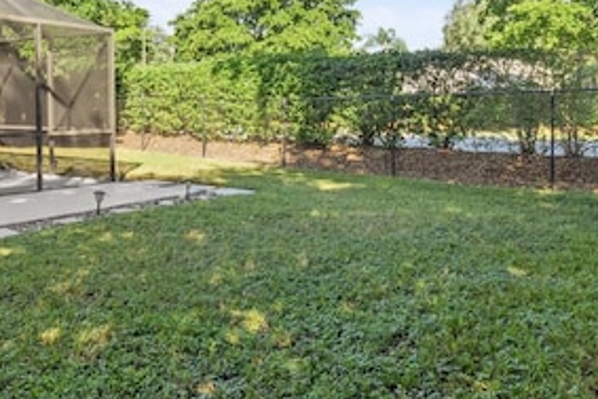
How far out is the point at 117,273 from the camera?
442 cm

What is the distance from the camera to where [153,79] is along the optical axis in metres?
15.1

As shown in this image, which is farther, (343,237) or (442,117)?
(442,117)

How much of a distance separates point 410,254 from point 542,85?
22.3 feet

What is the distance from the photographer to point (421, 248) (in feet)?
17.4

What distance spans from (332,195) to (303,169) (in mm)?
2916

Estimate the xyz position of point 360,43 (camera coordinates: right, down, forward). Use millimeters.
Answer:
(3726, -10080, 41909)

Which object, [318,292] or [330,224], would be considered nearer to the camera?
[318,292]

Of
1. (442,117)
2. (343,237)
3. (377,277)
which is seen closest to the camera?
(377,277)

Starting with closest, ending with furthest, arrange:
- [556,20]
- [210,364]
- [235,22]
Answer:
[210,364]
[556,20]
[235,22]

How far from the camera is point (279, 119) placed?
13.0 metres

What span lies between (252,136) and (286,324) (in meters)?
10.5

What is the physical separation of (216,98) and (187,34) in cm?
2404

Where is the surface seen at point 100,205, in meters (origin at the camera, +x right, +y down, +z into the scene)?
(-2.18, 0.07, 6.89)

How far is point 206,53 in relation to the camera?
3500 cm

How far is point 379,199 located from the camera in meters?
7.80

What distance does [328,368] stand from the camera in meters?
3.05

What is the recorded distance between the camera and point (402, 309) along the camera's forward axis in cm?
384

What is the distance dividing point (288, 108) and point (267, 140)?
3.30 feet

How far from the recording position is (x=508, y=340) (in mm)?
3421

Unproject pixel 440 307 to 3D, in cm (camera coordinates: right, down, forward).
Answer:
(75, 58, 388)

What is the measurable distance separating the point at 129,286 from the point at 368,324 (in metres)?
1.54

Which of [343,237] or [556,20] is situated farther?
[556,20]
